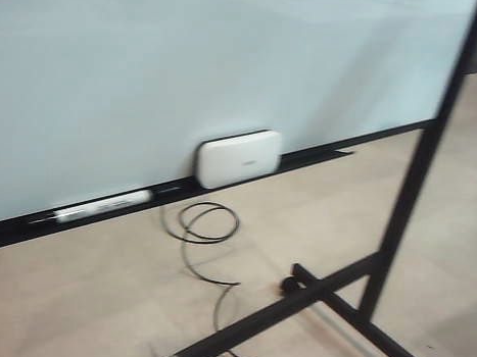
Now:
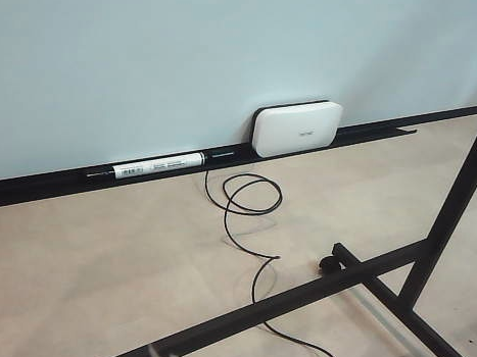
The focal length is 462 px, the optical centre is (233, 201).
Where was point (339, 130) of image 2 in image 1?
[282, 156]
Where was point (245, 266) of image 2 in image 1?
[206, 295]
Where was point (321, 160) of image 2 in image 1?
[271, 184]
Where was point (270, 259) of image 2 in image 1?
[230, 286]
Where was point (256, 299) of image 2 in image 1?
[220, 327]
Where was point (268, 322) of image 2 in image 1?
[232, 350]
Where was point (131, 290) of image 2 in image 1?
[90, 332]
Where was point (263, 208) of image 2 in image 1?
[220, 235]
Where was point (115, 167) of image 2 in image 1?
[58, 212]
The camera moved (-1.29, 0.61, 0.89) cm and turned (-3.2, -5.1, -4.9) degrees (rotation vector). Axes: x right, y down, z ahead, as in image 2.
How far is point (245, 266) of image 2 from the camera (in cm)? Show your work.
Match in image 1: (206, 295)
Lens distortion: small
Without the rotation = (206, 295) rotated by (3.2, 5.1, 4.9) degrees = (240, 267)
Parallax in x = 240 - 245 = -5 px, too small to triangulate
Estimated depth: about 140.0 cm
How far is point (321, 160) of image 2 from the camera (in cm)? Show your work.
Match in image 1: (271, 184)
Lens distortion: small
Without the rotation = (271, 184) rotated by (3.2, 5.1, 4.9) degrees = (315, 163)
Parallax in x = 315 - 321 = -6 px, too small to triangulate
Estimated depth: about 200.9 cm
